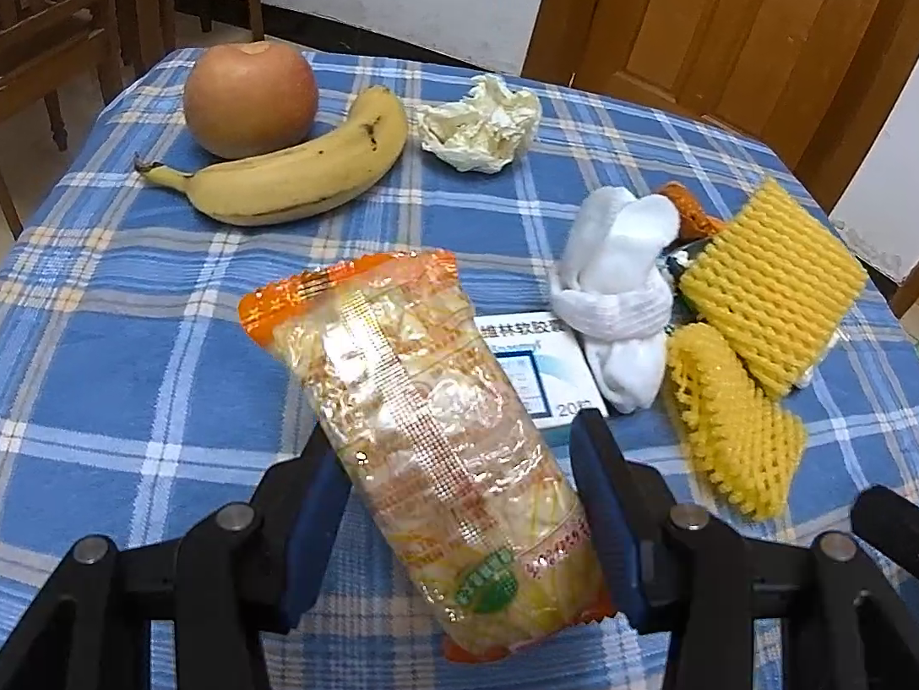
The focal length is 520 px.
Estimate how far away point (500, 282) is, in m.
0.233
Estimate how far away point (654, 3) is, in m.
1.321
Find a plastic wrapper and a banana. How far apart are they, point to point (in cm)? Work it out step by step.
Plastic wrapper: pixel (449, 463), depth ~ 9.7 cm
Banana: pixel (313, 177), depth ~ 21.8 cm
Difference across the image ~ 10.5 cm
Depth difference = 21.8 - 9.7 = 12.1 cm
Straight-line distance = sqrt(difference across the image**2 + depth difference**2) = sqrt(10.5**2 + 12.1**2) = 16.0 cm
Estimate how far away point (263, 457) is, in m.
0.154
